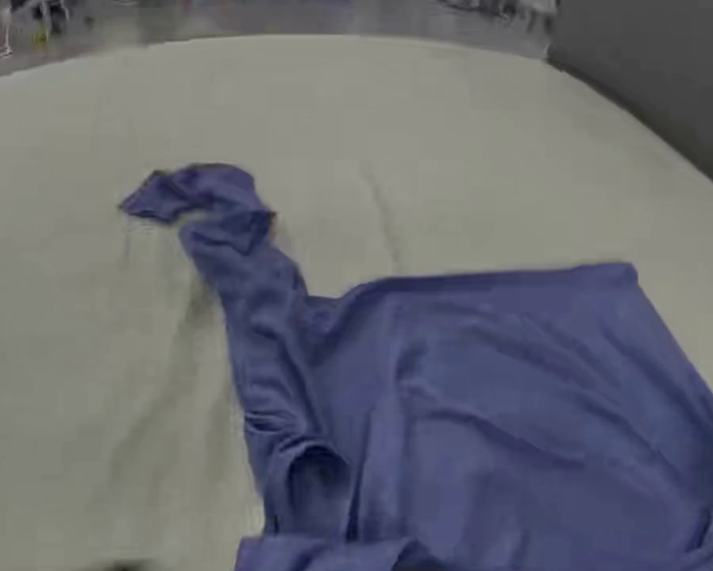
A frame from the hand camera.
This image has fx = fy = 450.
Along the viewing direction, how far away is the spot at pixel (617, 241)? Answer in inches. About 22.8 in.
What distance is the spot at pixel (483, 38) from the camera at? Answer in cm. Around 426.2 cm.
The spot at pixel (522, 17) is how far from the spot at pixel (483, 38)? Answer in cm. Straight line: 165.3 cm.
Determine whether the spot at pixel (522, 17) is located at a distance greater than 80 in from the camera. yes
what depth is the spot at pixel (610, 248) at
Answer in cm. The depth is 56.0 cm.
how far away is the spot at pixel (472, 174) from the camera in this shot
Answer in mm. Roughly 631 mm.
